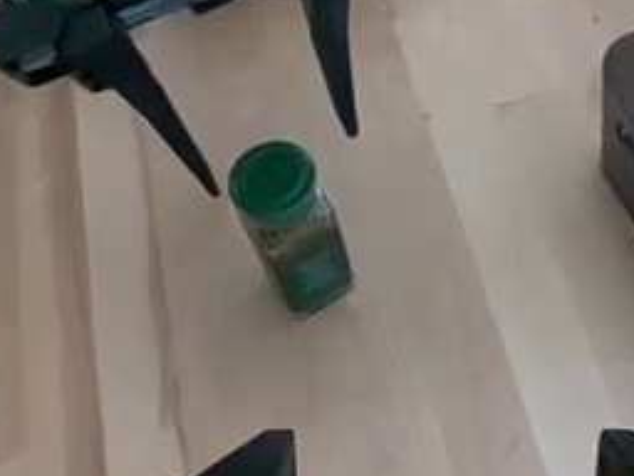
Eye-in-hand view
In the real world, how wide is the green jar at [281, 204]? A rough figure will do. It's about 4 cm across.
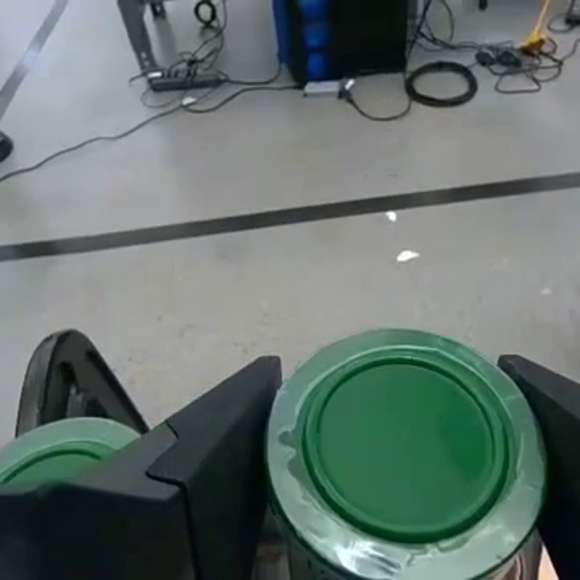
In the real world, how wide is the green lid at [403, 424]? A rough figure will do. It's about 3 cm across.
